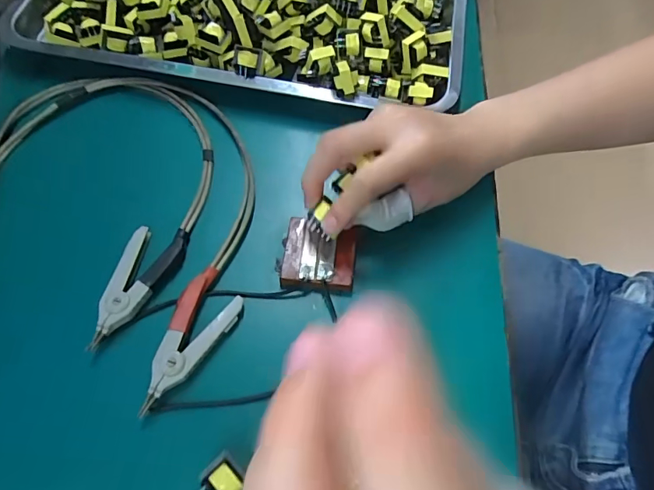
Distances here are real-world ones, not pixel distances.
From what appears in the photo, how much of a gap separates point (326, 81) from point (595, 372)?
13.26 inches

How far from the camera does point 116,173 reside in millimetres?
372

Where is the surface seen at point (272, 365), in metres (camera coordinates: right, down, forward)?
(-0.034, 0.076, 0.288)

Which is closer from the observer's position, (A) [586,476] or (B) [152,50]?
(A) [586,476]

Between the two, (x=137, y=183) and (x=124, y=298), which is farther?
(x=137, y=183)

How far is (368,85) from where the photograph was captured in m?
0.375

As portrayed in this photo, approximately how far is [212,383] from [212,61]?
26.4 cm

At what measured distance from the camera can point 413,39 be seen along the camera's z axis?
36.5 centimetres

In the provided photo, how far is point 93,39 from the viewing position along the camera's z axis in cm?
39.3

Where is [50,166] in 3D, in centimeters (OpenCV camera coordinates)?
(-21.5, -6.1, 35.6)

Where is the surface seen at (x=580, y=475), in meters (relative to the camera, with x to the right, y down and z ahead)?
(0.191, 0.174, 0.344)

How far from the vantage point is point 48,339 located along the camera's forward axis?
363mm

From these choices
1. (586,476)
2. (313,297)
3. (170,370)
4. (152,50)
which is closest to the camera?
(170,370)

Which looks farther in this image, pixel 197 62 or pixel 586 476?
pixel 197 62

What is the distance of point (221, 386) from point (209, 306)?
0.053 metres

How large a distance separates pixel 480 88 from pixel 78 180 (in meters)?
0.354

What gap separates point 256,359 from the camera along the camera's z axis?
0.290 m

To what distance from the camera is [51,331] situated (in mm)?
366

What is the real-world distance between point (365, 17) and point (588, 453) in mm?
381

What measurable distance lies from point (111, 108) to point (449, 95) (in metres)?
0.273

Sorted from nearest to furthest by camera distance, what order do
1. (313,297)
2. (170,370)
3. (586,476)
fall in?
(170,370) < (313,297) < (586,476)

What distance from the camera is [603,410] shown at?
36.5 centimetres

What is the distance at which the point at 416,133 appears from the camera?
0.276 meters
